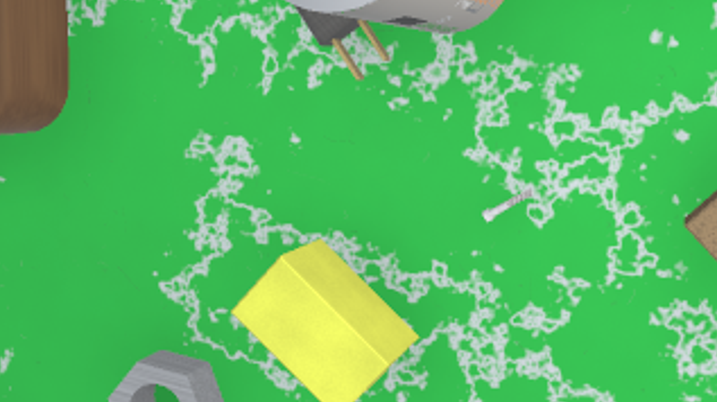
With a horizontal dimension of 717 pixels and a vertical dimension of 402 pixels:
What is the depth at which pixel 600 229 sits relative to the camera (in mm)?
382

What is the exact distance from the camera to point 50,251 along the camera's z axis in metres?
0.458

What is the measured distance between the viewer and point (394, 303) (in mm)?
411

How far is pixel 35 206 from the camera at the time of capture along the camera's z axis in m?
0.457

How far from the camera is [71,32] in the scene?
44.2 centimetres

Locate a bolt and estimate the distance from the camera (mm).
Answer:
[507,204], 388 mm

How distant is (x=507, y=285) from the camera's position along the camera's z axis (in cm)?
39.6

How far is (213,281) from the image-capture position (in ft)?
1.427
